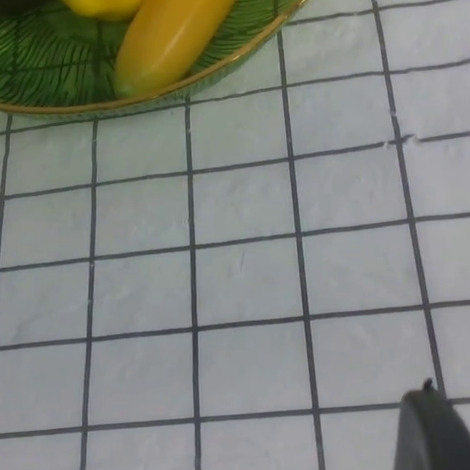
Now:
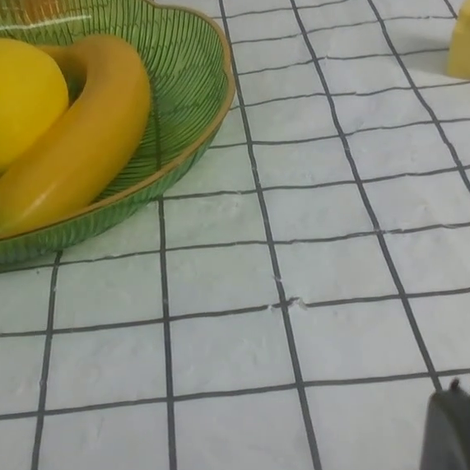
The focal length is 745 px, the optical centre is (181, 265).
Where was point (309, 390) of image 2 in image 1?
[419, 225]
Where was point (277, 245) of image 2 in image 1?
[393, 75]
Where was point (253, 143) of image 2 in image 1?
out of view
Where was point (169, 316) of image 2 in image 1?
[293, 155]
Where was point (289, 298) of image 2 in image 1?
[404, 134]
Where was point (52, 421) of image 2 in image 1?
[202, 254]
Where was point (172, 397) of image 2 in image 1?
[300, 232]
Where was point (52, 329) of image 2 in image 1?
[192, 170]
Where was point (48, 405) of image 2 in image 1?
[198, 240]
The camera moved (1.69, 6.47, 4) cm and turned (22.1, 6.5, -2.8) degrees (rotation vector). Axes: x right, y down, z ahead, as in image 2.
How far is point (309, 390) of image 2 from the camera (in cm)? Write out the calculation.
Same point in image 1: (419, 225)
Lens distortion: small
Corrected for the turn = (419, 225) rotated by (-22.1, -6.5, 2.8) degrees = (333, 529)
Disparity in y = 529 - 390 = 139 px
Pixels from centre = 529 - 265 = 264 px
Depth = (focal length * move down - pixels from centre * move ahead) / disparity = (745 * 6.47 - 264 * 4) / 139 = (4820.15 - 1056) / 139 = 3764.15 / 139 = 27.1 cm
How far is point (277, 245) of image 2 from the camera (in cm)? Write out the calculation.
Same point in image 1: (393, 75)
Lens distortion: small
Corrected for the turn = (393, 75) rotated by (-22.1, -6.5, 2.8) degrees = (302, 376)
Disparity in y = 376 - 245 = 131 px
Pixels from centre = 376 - 265 = 111 px
Depth = (focal length * move down - pixels from centre * move ahead) / disparity = (745 * 6.47 - 111 * 4) / 131 = (4820.15 - 444) / 131 = 4376.15 / 131 = 33.4 cm
